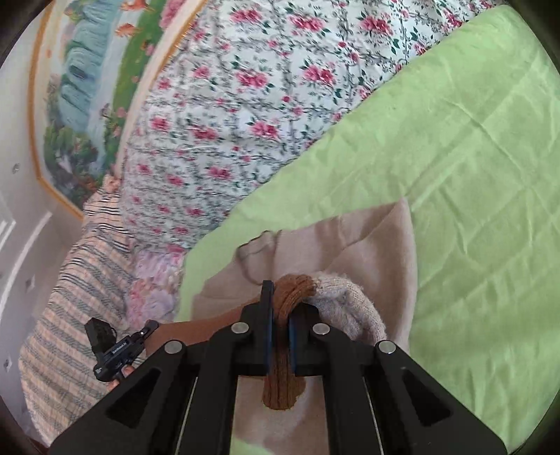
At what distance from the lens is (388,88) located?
0.26 metres

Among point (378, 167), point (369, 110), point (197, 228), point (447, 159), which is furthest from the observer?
point (197, 228)

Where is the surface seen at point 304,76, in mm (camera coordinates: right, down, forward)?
(48, -275, 308)

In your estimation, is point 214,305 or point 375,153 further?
point 214,305

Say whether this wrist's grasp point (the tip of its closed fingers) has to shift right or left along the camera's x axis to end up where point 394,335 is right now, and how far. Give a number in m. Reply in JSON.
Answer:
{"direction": "right", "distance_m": 0.088}

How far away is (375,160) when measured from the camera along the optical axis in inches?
10.32

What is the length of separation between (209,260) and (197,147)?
30.4cm

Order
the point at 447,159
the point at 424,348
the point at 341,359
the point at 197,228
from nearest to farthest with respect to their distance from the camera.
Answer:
the point at 341,359, the point at 424,348, the point at 447,159, the point at 197,228

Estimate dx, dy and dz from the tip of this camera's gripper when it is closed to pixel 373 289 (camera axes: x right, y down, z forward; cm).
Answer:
(8.9, 1.8, 5.3)

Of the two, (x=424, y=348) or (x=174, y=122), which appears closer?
(x=424, y=348)

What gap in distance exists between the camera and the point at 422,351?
121mm

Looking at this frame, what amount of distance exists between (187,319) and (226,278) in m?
0.28

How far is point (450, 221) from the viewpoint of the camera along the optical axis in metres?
0.15

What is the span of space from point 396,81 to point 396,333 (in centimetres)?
36.3

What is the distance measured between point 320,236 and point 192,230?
48.2 cm

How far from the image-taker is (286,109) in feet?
1.17

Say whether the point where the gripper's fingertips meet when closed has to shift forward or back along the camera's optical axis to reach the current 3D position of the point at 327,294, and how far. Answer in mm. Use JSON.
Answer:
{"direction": "back", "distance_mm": 26}

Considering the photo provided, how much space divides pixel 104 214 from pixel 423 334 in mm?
1084

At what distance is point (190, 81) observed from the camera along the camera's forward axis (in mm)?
333

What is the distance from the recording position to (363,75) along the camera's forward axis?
0.921ft

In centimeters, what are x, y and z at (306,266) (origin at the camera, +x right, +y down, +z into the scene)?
(3.9, 4.8, 28.7)

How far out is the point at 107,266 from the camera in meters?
0.66

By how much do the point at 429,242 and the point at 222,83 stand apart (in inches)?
16.38

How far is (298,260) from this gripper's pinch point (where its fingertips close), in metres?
0.17

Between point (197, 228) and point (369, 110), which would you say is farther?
point (197, 228)

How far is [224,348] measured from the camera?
6.7 cm

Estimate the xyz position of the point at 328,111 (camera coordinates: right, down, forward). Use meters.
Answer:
(0.092, -0.218, 0.341)
